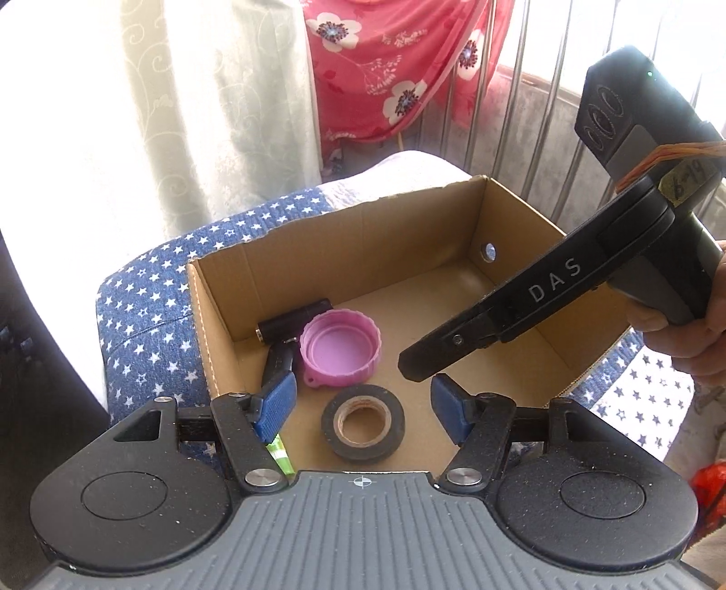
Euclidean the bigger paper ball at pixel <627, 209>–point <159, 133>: no bigger paper ball in view
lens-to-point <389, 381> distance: 30 centimeters
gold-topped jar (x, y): no gold-topped jar in view
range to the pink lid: 31 centimeters
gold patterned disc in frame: no
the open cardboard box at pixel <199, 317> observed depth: 21 centimeters
